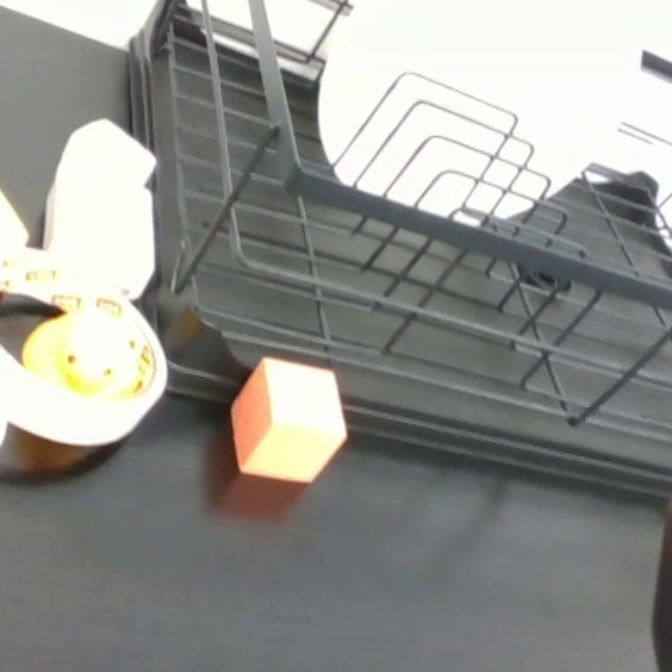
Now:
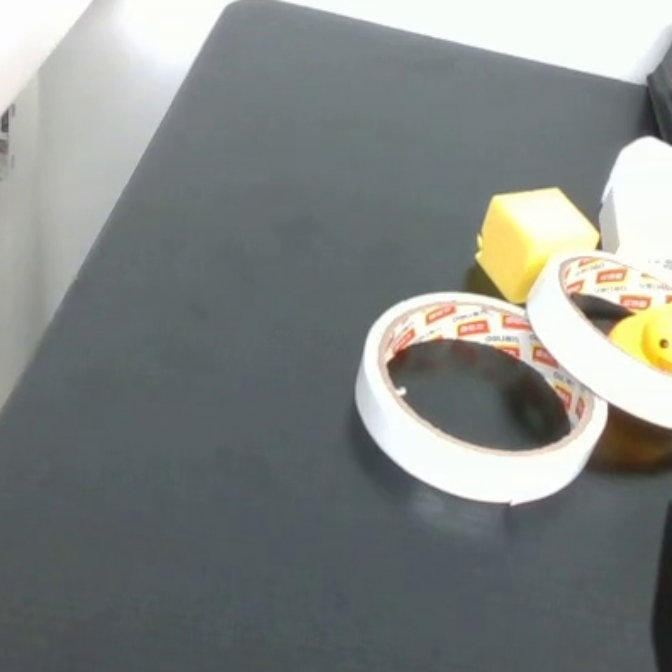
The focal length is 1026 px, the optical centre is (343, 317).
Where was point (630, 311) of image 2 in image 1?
[61, 309]
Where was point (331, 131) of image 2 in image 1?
out of view
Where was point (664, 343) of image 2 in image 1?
[72, 359]
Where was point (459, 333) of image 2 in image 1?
out of view
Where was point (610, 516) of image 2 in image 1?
out of view
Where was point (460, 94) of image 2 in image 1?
out of view
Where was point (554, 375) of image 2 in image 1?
out of view
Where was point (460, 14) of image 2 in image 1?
out of view
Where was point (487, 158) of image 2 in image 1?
out of view
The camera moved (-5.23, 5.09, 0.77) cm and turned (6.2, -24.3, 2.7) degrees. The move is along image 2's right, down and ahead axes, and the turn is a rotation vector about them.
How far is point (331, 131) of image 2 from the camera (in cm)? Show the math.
Match in image 1: out of view, so can't triangulate
Estimated depth ≈ 53.5 cm
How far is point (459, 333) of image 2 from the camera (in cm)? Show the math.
Match in image 1: out of view, so can't triangulate
Estimated depth ≈ 42.1 cm
